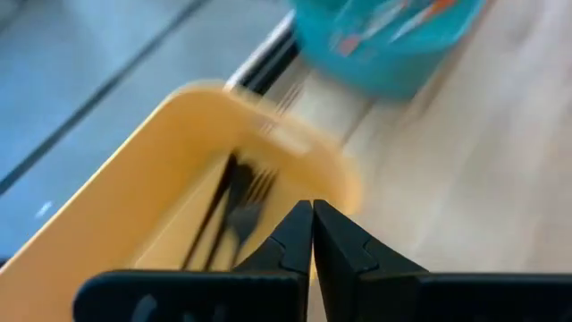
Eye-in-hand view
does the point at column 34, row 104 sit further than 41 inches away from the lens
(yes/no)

yes

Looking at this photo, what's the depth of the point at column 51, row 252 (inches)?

That's 6.8 inches.

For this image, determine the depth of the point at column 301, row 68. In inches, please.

11.3 inches.

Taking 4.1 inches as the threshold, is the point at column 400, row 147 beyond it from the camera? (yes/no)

yes

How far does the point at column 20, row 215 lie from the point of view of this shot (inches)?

It's about 47.8 inches away.

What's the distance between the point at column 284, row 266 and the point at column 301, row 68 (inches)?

approx 10.0 inches

